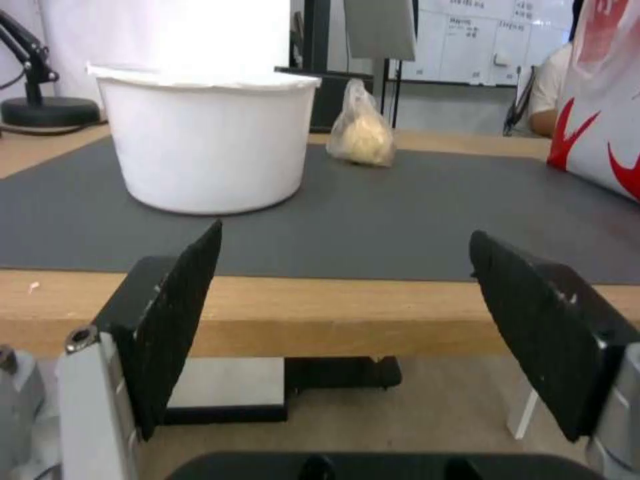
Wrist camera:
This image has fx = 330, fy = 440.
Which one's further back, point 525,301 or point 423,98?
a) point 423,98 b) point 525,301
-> a) point 423,98
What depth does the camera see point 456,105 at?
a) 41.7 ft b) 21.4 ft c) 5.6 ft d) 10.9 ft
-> d) 10.9 ft
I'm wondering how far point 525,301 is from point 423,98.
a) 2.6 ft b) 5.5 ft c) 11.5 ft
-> c) 11.5 ft
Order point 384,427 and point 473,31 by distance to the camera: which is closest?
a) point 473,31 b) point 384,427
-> b) point 384,427
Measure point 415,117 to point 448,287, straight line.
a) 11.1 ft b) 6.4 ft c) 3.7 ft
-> a) 11.1 ft
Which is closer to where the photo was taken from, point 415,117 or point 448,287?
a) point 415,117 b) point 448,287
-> b) point 448,287
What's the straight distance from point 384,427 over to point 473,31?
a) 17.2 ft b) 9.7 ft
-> b) 9.7 ft
